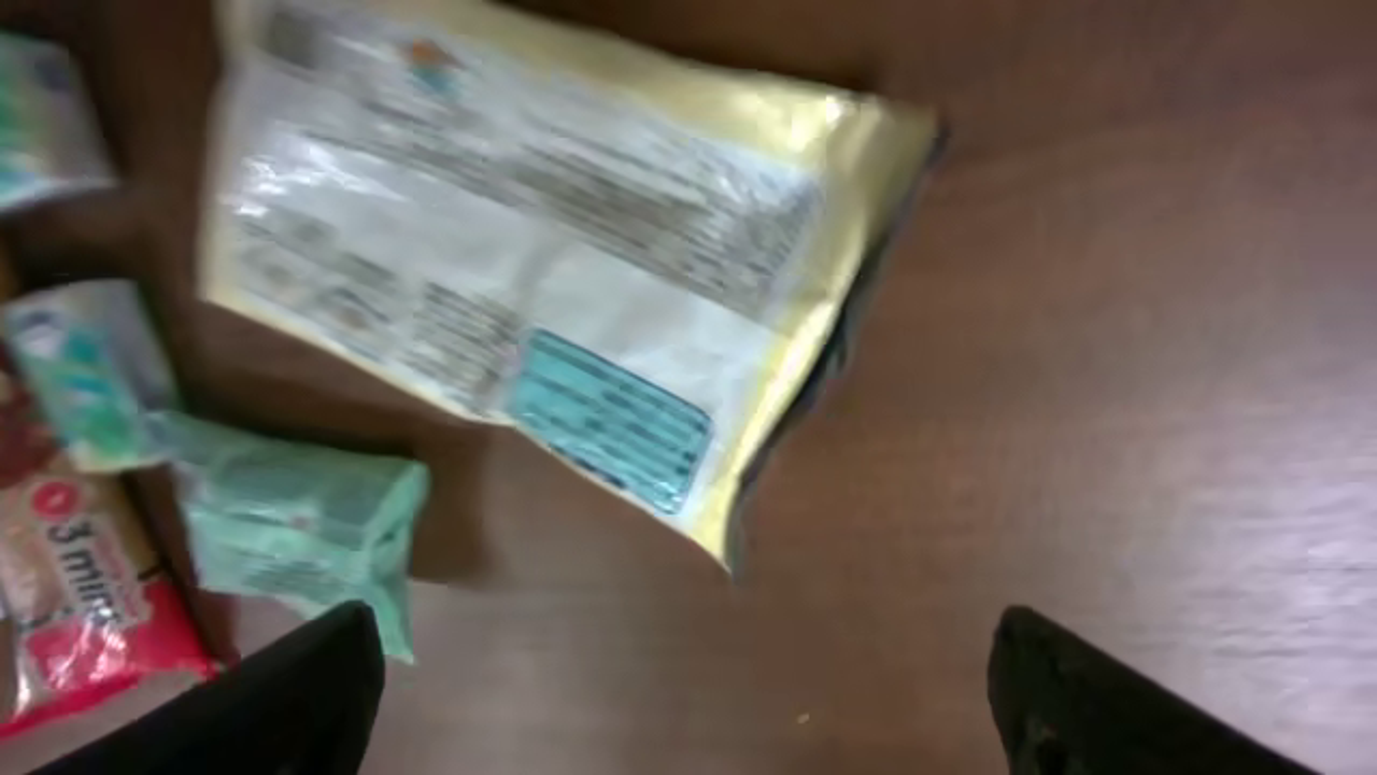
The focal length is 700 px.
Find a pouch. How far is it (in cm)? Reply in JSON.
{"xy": [549, 240], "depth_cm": 19.9}
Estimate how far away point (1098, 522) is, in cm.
20.3
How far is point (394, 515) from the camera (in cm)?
25.4
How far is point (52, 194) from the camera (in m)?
0.288
